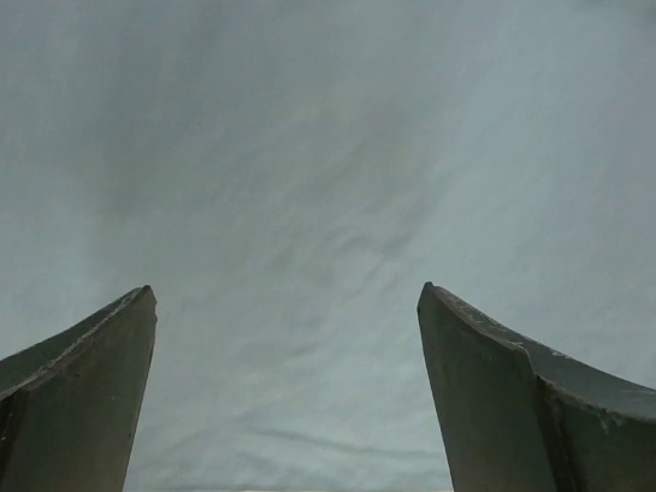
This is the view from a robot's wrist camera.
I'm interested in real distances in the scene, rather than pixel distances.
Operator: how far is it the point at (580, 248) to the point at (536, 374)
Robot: about 240 millimeters
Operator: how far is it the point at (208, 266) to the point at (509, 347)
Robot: about 150 millimeters
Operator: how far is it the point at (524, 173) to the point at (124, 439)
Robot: about 225 millimeters
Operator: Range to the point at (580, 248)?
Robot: about 300 millimeters
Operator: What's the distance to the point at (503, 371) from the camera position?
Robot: about 93 millimeters
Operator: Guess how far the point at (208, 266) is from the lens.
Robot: about 222 millimeters
